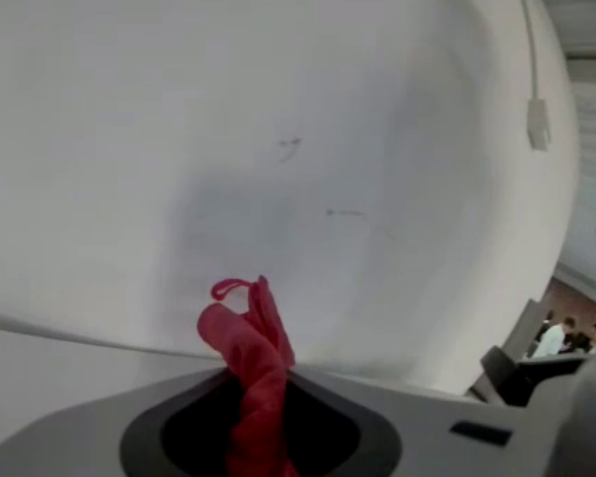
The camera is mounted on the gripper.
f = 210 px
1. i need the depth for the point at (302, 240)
about 6.6 inches
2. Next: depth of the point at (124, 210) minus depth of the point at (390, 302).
about -5.4 inches
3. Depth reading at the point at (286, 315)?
about 7.3 inches
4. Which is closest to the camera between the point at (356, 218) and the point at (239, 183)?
the point at (239, 183)
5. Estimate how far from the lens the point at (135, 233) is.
about 4.5 inches
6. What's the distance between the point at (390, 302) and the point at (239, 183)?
about 8.5 inches
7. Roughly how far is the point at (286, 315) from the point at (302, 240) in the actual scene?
about 2.8 inches
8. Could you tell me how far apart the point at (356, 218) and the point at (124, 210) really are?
about 7.0 inches
